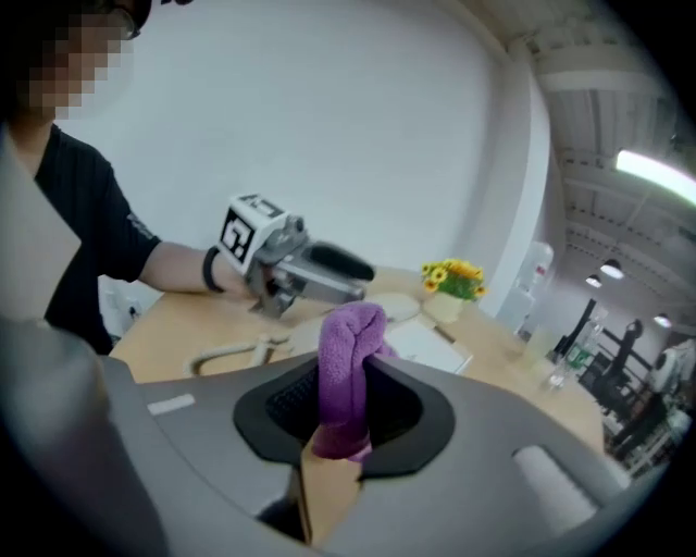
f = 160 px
The bunched cloth seen at (348,339) and the spot at (393,319): which one is nearer to the camera?
Answer: The bunched cloth seen at (348,339).
The spot at (412,181) and the spot at (214,327): which one is nearer to the camera?
Answer: The spot at (214,327).
The spot at (278,301) and the spot at (264,323): which one is nearer to the camera?
Answer: The spot at (278,301).
The spot at (274,272) and the spot at (484,329): which one is nearer to the camera?
Answer: The spot at (274,272).
Now find how far the bunched cloth seen at (348,339) is from the spot at (484,329). Round it.
Answer: 56cm.
How far is the spot at (274,272) located from the spot at (412,181)? Round it.
Answer: 78cm.
Find the real distance, not the image one, between the spot at (278,301) and the spot at (393,319). Round it.
Answer: 16cm.
